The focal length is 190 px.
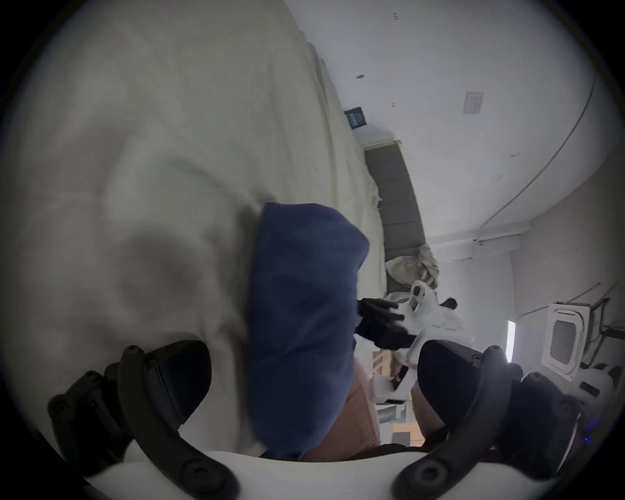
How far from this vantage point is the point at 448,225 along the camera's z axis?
3402mm

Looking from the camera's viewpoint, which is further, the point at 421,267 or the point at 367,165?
the point at 367,165

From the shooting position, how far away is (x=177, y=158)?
7.0cm

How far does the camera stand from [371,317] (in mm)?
233

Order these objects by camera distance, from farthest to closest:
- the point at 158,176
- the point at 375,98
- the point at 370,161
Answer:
the point at 370,161 → the point at 375,98 → the point at 158,176

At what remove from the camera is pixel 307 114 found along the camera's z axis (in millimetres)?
253

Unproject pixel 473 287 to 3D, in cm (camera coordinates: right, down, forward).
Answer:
(476.4, 111.0, 406.1)

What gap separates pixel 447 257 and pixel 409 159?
4.345m

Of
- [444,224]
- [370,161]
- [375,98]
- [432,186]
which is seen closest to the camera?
[375,98]

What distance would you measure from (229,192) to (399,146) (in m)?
1.492

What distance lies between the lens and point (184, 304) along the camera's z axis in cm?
7.2

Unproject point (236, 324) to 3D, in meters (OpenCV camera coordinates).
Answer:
(-0.046, 0.045, 0.101)

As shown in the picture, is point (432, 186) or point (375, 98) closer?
point (375, 98)

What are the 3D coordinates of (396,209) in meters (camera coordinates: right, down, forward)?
(0.524, -0.253, 1.063)

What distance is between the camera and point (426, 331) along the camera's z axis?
0.647ft

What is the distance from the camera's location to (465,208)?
8.093ft

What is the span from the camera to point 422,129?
41.76 inches

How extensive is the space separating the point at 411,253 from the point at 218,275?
1.079 m

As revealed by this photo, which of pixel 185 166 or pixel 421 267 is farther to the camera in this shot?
pixel 421 267

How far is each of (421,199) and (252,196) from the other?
2.735m

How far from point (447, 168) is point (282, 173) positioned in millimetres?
2135

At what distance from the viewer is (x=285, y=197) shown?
0.557 feet
